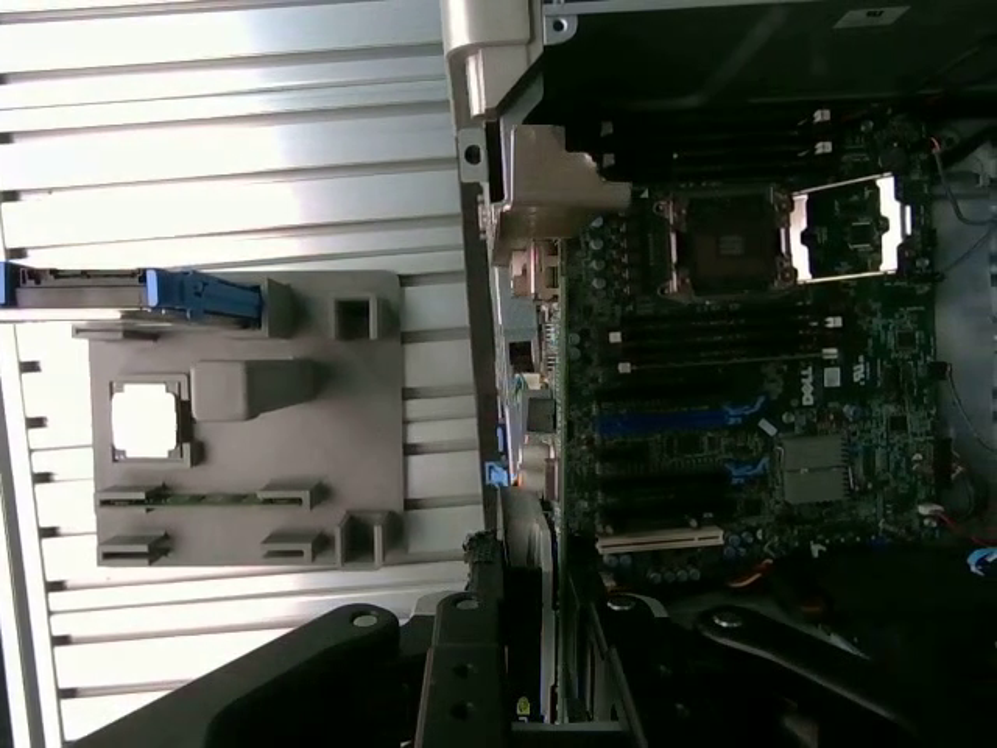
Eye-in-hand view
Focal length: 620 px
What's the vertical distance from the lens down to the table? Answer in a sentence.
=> The lens's height over the table is 17.2 inches.
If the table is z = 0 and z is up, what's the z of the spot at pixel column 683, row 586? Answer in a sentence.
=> Measured up from the table, the spot at pixel column 683, row 586 is at 0.9 inches.
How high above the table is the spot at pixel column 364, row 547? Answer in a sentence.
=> Relative to the table, the height of the spot at pixel column 364, row 547 is 1.1 inches.
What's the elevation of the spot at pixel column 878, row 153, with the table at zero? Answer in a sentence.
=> Measured up from the table, the spot at pixel column 878, row 153 is at 0.6 inches.
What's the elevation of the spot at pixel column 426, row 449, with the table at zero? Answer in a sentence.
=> Relative to the table, the height of the spot at pixel column 426, row 449 is 0.0 inches.
